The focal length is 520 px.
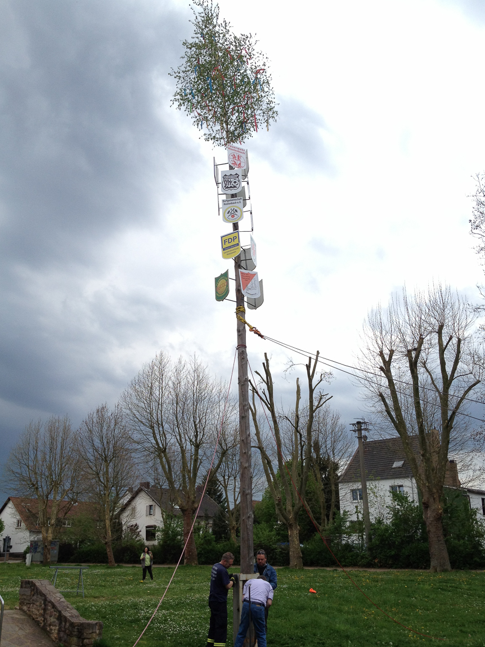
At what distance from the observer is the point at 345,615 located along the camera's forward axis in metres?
11.6

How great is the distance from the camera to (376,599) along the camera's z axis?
13554 millimetres

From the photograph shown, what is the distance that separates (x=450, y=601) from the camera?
13.4 meters

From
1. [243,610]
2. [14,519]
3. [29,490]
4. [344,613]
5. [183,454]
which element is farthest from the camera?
[14,519]

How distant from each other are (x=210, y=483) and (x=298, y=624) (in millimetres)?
36363

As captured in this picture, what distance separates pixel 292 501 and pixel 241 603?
1806 centimetres

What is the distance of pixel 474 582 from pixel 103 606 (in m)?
12.2

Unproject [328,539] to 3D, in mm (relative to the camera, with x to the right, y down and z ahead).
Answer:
(5309, 13356, 31926)

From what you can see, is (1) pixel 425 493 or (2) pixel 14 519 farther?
(2) pixel 14 519

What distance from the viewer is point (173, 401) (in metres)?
31.9

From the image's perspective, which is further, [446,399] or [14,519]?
[14,519]

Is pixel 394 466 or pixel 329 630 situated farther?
pixel 394 466

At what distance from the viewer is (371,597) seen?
13930mm

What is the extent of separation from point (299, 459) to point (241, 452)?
31.4 metres

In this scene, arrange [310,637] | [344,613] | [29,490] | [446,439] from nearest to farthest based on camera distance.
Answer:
[310,637] < [344,613] < [446,439] < [29,490]

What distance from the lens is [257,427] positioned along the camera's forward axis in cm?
2510

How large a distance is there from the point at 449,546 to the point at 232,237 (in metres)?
21.6

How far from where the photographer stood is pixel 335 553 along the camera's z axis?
29863 millimetres

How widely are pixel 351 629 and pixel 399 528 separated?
19.2 m

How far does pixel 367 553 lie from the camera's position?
2871 centimetres

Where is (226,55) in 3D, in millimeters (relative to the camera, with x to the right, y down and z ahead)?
(-426, -7111, 13678)

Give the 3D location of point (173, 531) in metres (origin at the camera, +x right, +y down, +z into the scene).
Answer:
(-5.09, 15.40, 38.18)

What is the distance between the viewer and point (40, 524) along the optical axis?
39.6 meters
